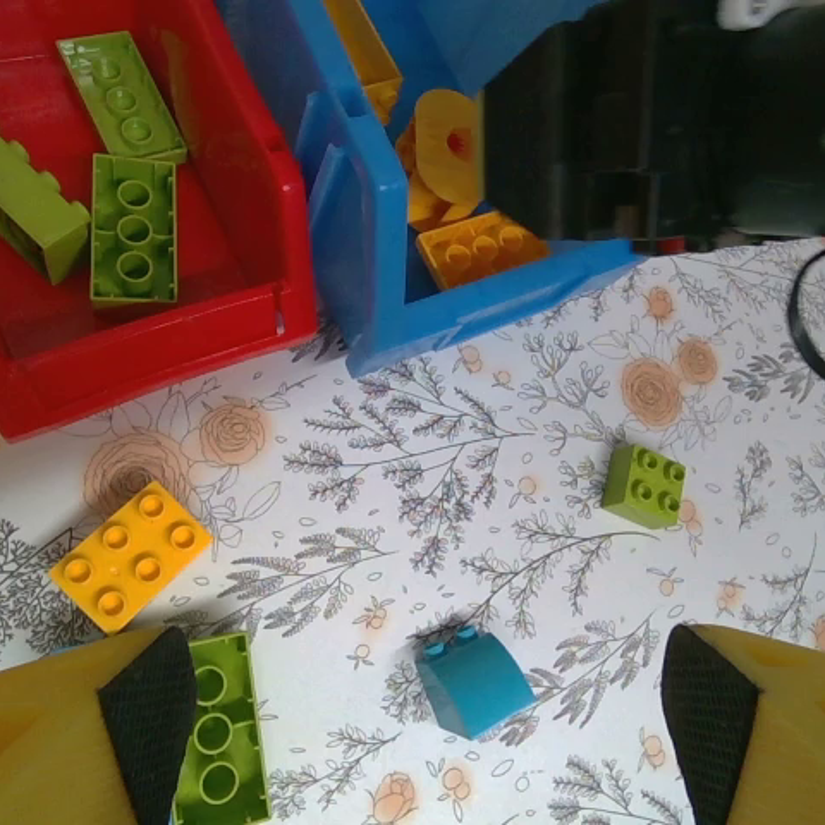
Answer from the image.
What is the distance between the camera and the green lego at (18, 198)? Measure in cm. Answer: It's roughly 24.2 cm from the lens.
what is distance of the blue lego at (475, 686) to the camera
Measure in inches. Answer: Roughly 10.2 in from the viewpoint.
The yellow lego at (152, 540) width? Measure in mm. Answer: It's about 31 mm across.
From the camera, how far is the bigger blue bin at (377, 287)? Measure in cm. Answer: Maybe 23.2 cm.
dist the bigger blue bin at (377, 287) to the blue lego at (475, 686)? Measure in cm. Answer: My estimate is 15.6 cm.
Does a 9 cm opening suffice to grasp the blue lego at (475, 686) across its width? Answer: Yes
